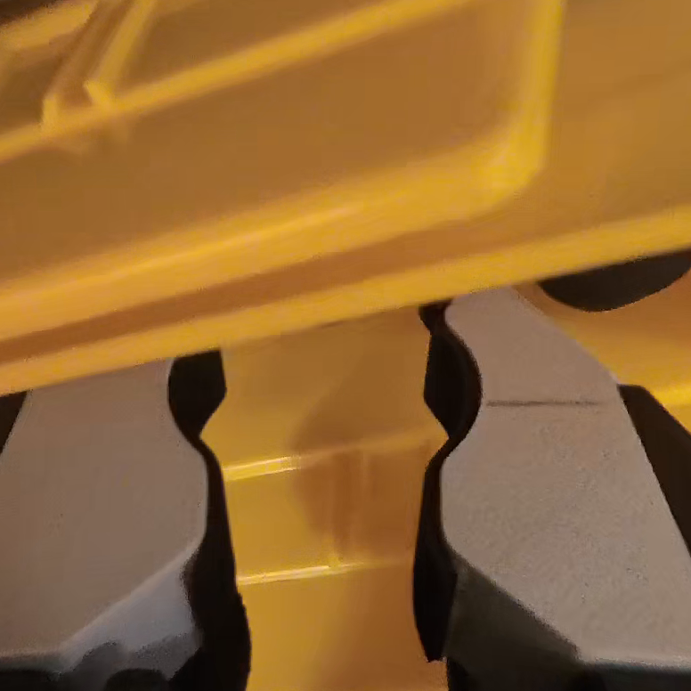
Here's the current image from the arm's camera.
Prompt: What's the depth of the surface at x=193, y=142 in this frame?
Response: 6.6 cm

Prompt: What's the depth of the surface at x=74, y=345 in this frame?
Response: 6.5 cm

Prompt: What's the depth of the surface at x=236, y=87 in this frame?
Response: 7.0 cm

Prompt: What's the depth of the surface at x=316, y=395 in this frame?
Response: 18.1 cm

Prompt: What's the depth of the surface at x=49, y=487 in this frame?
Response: 8.0 cm

